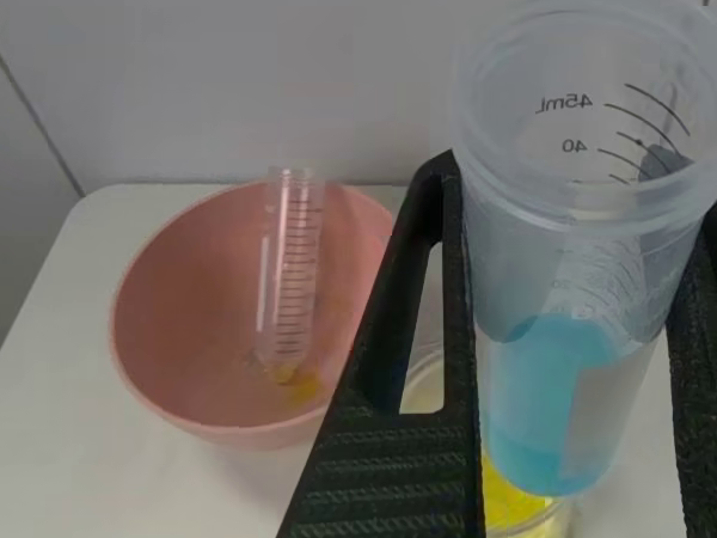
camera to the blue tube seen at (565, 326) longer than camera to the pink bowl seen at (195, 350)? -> no
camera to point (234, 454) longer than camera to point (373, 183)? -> no
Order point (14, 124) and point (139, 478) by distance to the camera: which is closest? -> point (139, 478)
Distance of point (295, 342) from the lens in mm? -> approx. 439mm
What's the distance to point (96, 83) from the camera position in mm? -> approx. 482mm
